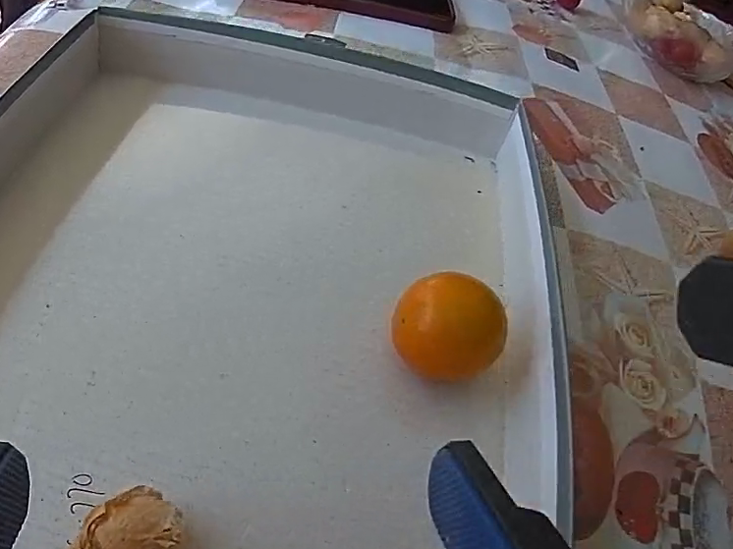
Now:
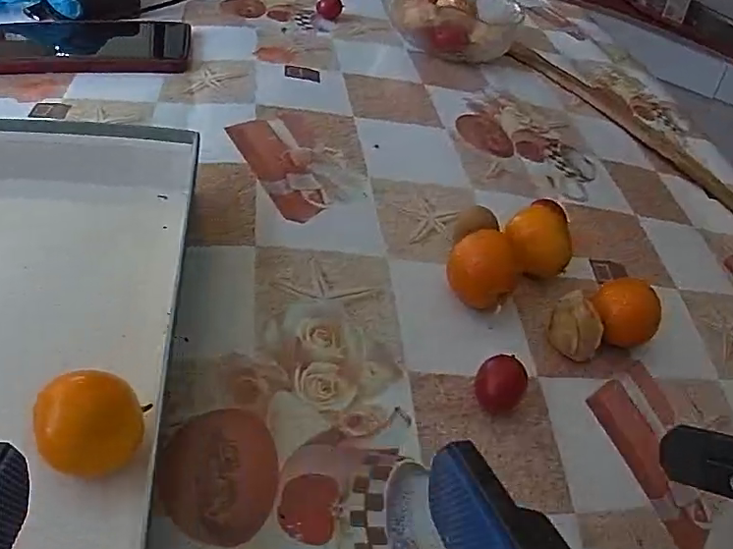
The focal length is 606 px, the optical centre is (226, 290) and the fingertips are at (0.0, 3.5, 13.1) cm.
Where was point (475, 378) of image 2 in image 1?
out of view
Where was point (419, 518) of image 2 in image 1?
[713, 523]
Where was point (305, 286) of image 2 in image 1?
[615, 279]
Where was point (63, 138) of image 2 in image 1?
[365, 72]
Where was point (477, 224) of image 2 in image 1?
out of view
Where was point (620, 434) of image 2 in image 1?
out of view
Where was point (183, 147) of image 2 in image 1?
[498, 110]
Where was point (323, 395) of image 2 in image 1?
[643, 393]
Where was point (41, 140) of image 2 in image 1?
[340, 70]
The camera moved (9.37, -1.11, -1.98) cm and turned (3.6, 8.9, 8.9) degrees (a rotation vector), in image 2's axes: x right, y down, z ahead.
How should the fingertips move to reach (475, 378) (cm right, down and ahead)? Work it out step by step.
In image 1: out of view, so can't triangulate
Depth ≈ 22.5 cm
Right of the camera ≈ 9.9 cm
Down from the camera ≈ 3.5 cm
From the fingertips = (right, down, depth) - fingertips = (9.9, 3.5, 22.5) - (0.0, 3.5, 13.1) = (9.9, 0.0, 9.4) cm
Would the fingertips close on that exact spot? no
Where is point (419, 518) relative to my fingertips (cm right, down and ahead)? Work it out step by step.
In image 1: (713, 523)
Lens distortion: too large to triangulate
Depth ≈ 19.3 cm
Right of the camera ≈ 6.7 cm
Down from the camera ≈ 7.9 cm
From the fingertips = (right, down, depth) - fingertips = (6.7, 7.9, 19.3) - (0.0, 3.5, 13.1) = (6.7, 4.4, 6.2) cm
Would the fingertips close on that exact spot? no
